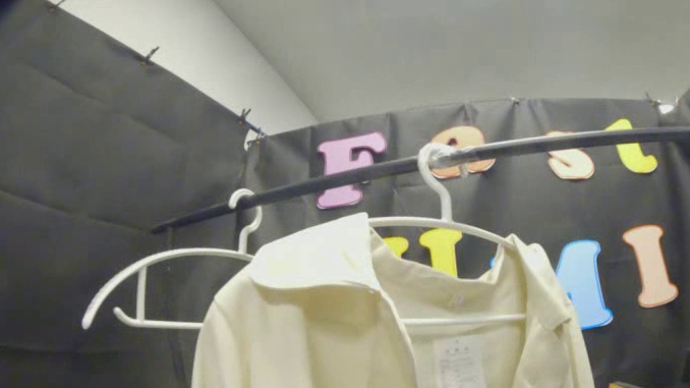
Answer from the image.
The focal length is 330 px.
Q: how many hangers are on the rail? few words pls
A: two hangers
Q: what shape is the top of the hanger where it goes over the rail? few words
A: curved hook
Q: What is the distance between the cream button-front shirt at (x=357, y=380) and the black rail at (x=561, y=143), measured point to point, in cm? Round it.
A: Going straight from the cream button-front shirt at (x=357, y=380) to the black rail at (x=561, y=143) covers 32 cm.
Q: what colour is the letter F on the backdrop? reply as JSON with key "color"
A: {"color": "purple"}
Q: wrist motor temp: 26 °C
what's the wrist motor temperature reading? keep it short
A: 26 °C
